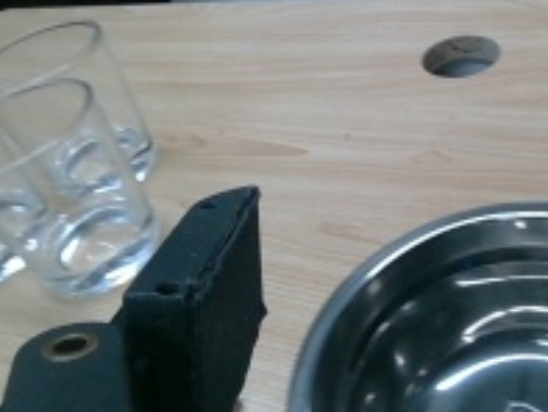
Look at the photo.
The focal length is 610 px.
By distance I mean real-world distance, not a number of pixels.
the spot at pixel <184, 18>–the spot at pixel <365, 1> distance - 0.169m
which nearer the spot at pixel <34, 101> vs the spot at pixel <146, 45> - The spot at pixel <34, 101>
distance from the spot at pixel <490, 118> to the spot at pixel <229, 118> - 0.167m
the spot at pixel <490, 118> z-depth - 0.315m
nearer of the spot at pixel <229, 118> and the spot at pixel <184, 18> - The spot at pixel <229, 118>
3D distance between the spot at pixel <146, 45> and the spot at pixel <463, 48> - 0.273m
